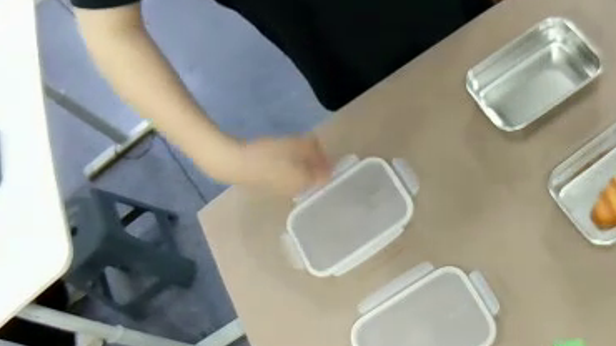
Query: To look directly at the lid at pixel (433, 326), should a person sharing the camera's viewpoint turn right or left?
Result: right
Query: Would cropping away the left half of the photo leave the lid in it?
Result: yes
